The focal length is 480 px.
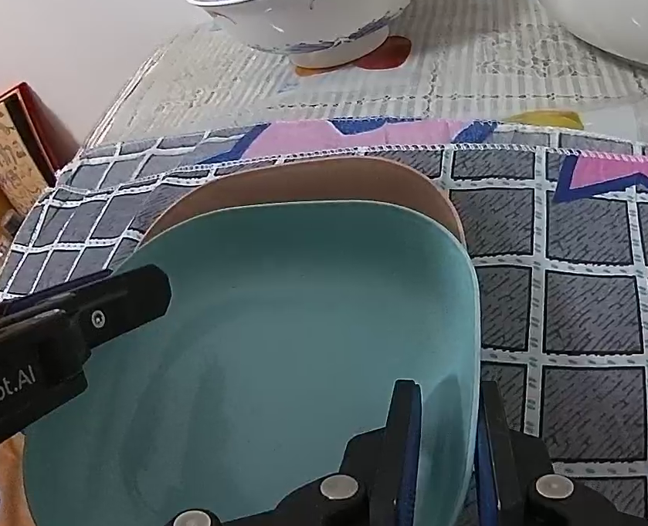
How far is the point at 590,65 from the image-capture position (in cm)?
23.7

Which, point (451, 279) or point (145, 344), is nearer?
point (451, 279)

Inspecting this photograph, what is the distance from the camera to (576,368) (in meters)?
0.145

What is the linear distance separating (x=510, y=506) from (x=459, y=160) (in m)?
0.167

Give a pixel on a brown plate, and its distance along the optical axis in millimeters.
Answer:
[312, 189], 196 millimeters

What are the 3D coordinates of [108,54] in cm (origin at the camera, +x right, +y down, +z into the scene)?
(-27.8, -24.7, 50.2)

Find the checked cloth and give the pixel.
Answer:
(629, 305)

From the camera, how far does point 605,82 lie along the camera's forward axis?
0.224 m

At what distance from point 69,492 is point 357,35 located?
0.923 feet

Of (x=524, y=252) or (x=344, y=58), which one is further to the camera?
(x=344, y=58)

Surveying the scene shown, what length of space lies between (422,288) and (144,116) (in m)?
0.299

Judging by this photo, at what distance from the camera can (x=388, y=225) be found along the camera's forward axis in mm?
157

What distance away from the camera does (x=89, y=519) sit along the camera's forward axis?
13.7cm

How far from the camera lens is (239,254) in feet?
0.608

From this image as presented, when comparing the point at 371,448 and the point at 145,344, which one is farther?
the point at 145,344

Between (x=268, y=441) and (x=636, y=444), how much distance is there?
0.408 ft

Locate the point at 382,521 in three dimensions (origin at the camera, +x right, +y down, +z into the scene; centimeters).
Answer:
(0.8, 4.2, 7.0)

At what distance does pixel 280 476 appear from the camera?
0.148m

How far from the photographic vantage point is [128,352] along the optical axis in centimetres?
17.6
